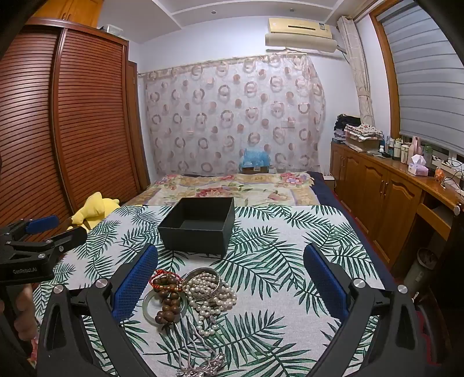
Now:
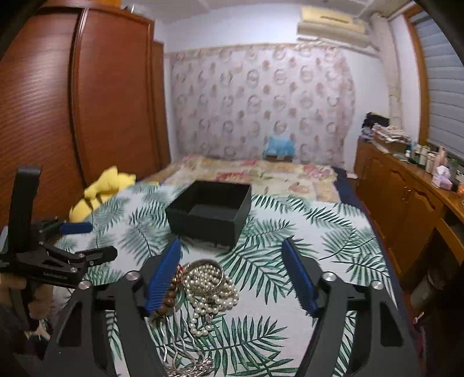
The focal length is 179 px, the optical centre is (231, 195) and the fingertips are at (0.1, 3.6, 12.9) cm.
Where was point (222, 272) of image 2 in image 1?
[218, 277]
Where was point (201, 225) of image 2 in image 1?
[193, 238]
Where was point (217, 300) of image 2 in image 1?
[217, 302]
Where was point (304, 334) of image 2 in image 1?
[301, 320]
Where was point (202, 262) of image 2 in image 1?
[199, 271]
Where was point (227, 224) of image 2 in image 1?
[217, 234]
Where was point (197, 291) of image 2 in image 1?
[199, 296]
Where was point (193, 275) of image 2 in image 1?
[193, 283]
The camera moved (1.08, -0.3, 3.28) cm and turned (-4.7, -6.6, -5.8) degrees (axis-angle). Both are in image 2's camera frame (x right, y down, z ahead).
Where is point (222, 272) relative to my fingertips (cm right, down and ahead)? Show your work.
Match in image 1: (218, 277)
Lens distortion: too large to triangulate
Depth by eye: about 22.6 cm
Right of the camera: about -1.1 cm
Down from the camera: about 10.4 cm
From the fingertips = (right, down, depth) - fingertips = (-1.1, 10.4, 22.6) - (0.1, 3.6, 12.9) = (-1.2, 6.8, 9.7) cm
Would closing now pinch that exact spot? no
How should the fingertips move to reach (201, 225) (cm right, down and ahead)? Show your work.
Match in image 1: (193, 238)
Lens distortion: too large to triangulate
Depth by eye: about 28.7 cm
Right of the camera = (x - centre x) * depth / focal length = (201 - 231) * 28.7 / 179 = -4.8 cm
Down from the camera = (y - centre y) * depth / focal length = (225 - 195) * 28.7 / 179 = 4.8 cm
From the fingertips = (right, down, depth) - fingertips = (-4.8, 4.8, 28.7) - (0.1, 3.6, 12.9) = (-4.9, 1.2, 15.8) cm
Would closing now pinch that exact spot? no
